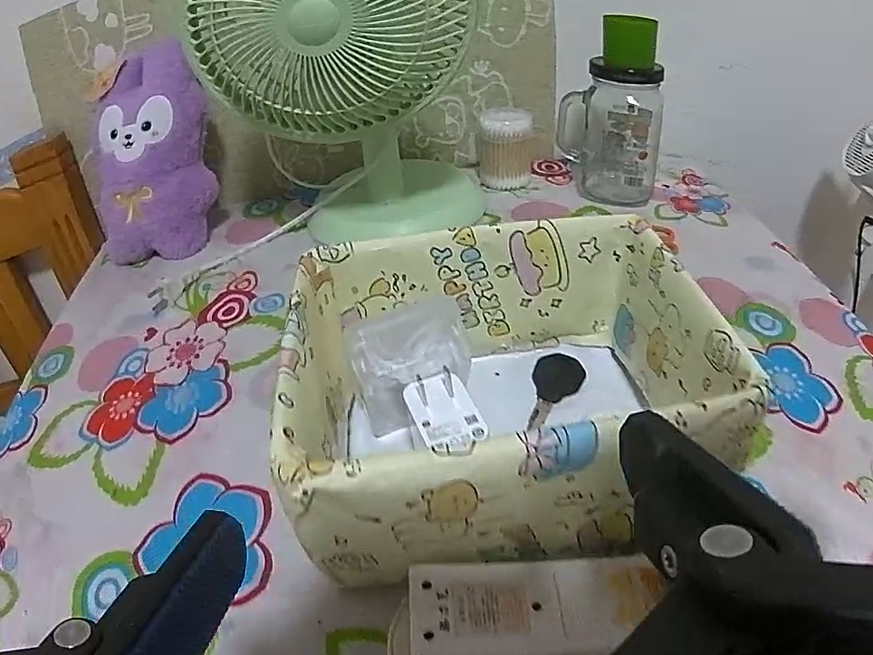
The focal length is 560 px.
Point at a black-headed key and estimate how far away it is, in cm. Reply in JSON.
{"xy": [555, 379], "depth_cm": 33.0}
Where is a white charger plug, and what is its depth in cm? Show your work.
Location: (446, 415)
Edge pixels: (411, 431), (471, 398)
Apparent size = sqrt((471 - 411)^2 + (431 - 398)^2) = 68 px
Physical size ≈ 3.1 cm
Depth = focal length * physical size / apparent size = 560 * 3.1 / 68 = 25.5 cm
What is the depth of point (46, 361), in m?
0.389
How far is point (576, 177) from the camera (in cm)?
57.9
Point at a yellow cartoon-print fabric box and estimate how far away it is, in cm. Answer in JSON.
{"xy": [514, 505], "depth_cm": 20.5}
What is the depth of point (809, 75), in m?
0.601
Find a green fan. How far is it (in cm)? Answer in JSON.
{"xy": [324, 25], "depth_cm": 30.6}
